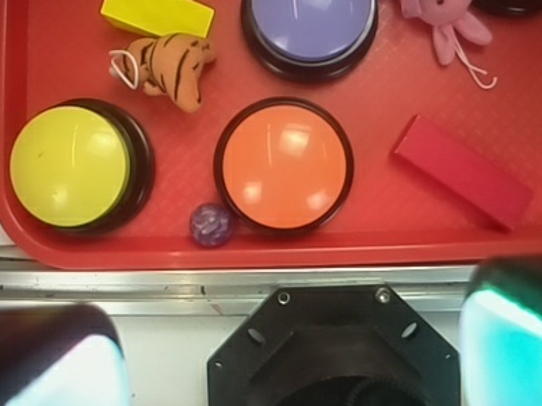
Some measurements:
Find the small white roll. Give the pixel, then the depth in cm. I don't see any small white roll in this image.
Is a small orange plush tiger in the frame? Yes
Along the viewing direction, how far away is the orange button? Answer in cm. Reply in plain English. Roughly 25.5 cm.
